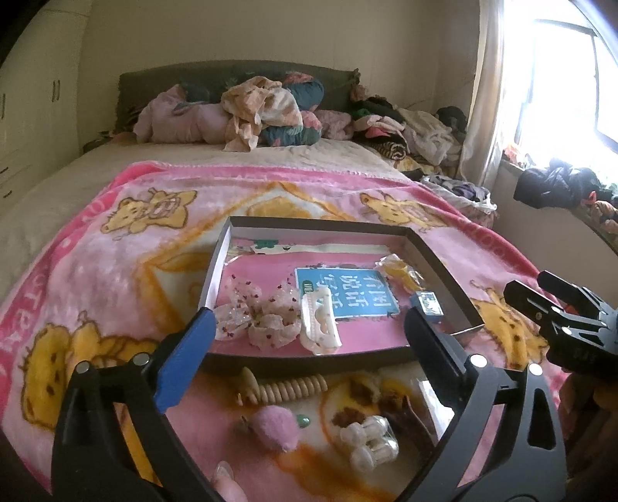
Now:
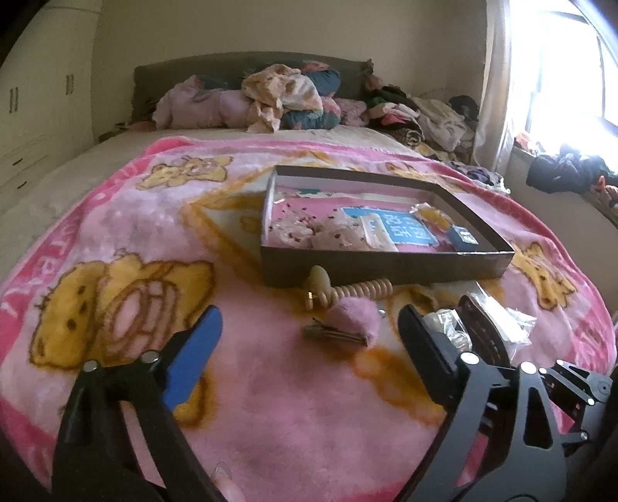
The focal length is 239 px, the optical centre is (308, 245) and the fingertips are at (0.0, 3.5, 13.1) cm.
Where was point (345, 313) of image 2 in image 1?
[263, 428]
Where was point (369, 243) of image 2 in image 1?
[308, 335]
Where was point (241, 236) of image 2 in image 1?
[187, 312]
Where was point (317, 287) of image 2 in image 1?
[246, 387]
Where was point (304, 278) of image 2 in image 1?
[236, 374]
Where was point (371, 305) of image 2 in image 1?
[290, 419]
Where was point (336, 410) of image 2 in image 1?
[261, 499]
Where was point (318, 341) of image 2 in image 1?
[247, 436]
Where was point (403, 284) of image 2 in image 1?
[346, 372]
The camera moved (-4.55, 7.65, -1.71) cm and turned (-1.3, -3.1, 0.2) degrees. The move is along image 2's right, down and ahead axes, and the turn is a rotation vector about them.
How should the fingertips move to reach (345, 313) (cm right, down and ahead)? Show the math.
Same point in image 1: (263, 428)
Lens distortion: too large to triangulate
Estimated depth ≈ 14.3 cm
Right of the camera ≈ 2.3 cm
Down from the camera ≈ 4.2 cm
Offset = (right, down, depth) - fingertips = (2.3, 4.2, 14.3) - (0.0, 3.5, 13.1) = (2.3, 0.7, 1.2) cm
Would closing now pinch that exact spot? maybe
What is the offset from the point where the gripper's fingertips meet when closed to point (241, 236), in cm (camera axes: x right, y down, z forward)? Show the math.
Same point in image 1: (187, 312)
Lens distortion: too large to triangulate
Estimated depth ≈ 25.6 cm
Right of the camera = (x - centre x) · depth / focal length = (241 - 308) · 25.6 / 239 = -7.2 cm
Down from the camera = (y - centre y) · depth / focal length = (236 - 245) · 25.6 / 239 = -1.0 cm
Offset = (right, down, depth) - fingertips = (-7.2, -1.0, 25.6) - (0.0, 3.5, 13.1) = (-7.2, -4.5, 12.5) cm
Would closing now pinch that exact spot? no
